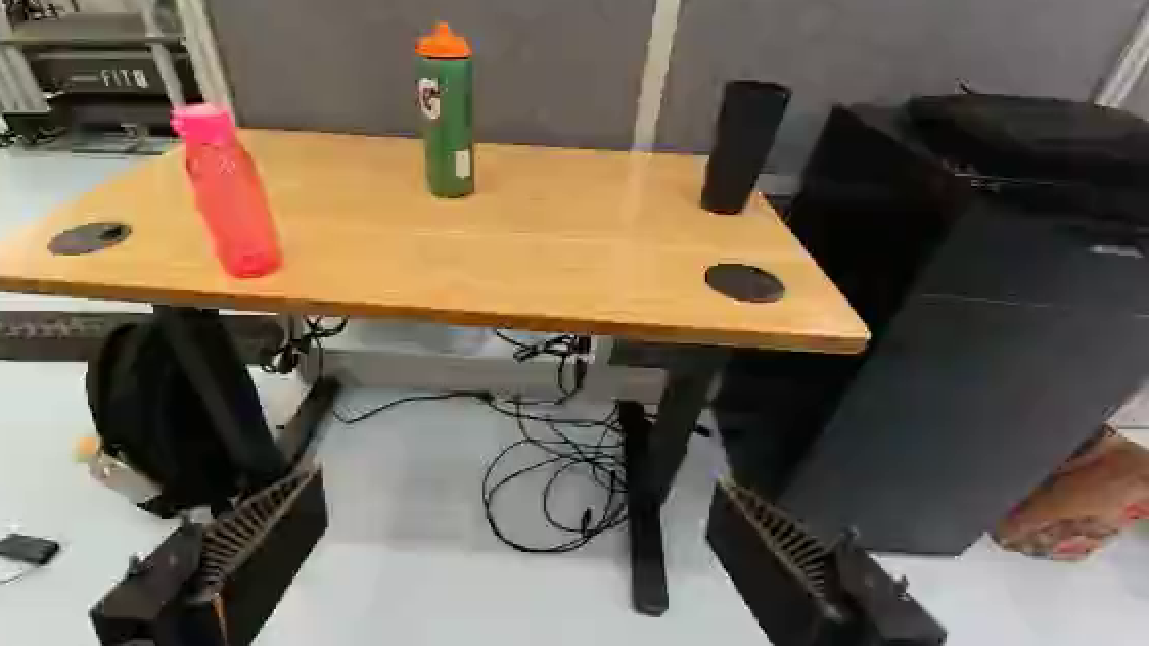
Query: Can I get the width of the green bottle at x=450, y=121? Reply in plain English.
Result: From the image, the width of the green bottle at x=450, y=121 is estimated at 7.9 cm.
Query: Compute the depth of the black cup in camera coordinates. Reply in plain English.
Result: The black cup appears at a camera distance of 69.6 cm.
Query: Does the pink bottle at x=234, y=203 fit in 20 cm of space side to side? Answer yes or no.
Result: Yes
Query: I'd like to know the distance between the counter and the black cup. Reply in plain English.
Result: In the real scene, the counter and the black cup are separated by 39.0 cm, point to point.
